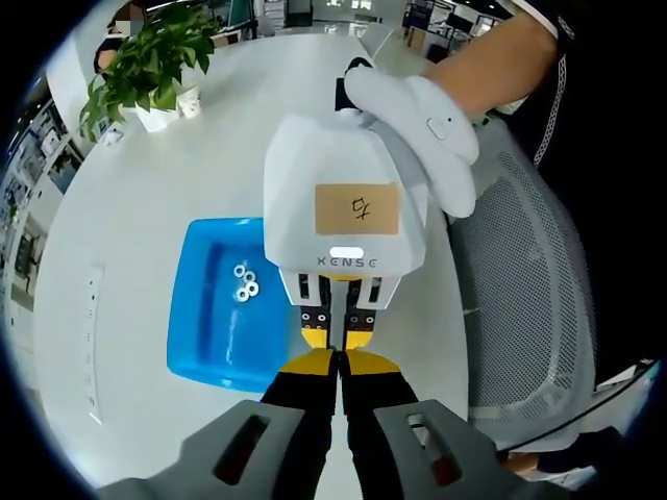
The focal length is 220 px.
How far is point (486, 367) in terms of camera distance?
207 mm

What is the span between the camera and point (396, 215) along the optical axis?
6.4cm

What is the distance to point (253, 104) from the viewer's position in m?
0.406

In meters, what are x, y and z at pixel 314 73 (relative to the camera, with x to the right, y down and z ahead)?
(-0.072, -0.541, 0.507)

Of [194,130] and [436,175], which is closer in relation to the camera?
[436,175]

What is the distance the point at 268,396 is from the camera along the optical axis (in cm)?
6.3

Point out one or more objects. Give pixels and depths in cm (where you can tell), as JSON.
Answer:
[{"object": "container", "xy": [208, 332], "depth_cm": 20.6}, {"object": "mesh chair", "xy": [520, 271]}]

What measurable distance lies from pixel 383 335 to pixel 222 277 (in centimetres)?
19.7

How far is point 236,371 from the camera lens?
0.617ft

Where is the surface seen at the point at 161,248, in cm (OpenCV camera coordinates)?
(-25.7, -0.4, 24.4)

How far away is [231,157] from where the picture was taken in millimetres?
323

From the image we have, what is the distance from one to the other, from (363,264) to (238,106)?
0.540 metres

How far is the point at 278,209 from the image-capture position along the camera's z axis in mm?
68

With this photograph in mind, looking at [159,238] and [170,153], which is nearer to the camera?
[159,238]

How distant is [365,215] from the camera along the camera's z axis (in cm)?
6.3

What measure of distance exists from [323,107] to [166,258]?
0.418 m

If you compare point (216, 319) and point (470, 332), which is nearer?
point (216, 319)

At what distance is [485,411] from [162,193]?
59.2 cm
